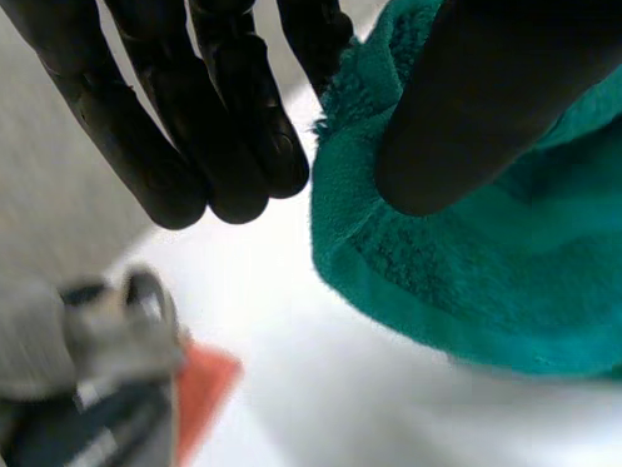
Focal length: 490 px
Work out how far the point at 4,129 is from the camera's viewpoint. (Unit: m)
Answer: 0.554 metres
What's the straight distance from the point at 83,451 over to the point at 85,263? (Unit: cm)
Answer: 38.5 centimetres
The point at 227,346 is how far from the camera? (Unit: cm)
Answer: 39.3 centimetres
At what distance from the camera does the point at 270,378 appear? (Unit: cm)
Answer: 34.5 centimetres
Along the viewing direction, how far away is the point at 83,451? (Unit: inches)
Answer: 12.5 inches
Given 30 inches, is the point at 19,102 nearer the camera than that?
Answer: Yes
